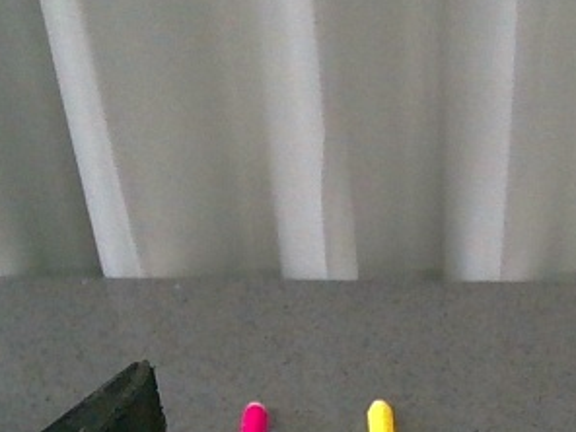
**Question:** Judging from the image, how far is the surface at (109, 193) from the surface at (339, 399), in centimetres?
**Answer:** 25.2

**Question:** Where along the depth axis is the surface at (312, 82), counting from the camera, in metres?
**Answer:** 0.559

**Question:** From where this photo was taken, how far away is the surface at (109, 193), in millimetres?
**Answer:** 638

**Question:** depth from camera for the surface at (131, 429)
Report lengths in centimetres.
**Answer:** 9.4

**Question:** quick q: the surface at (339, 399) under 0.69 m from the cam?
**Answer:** yep

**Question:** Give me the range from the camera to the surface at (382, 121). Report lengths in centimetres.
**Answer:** 61.3

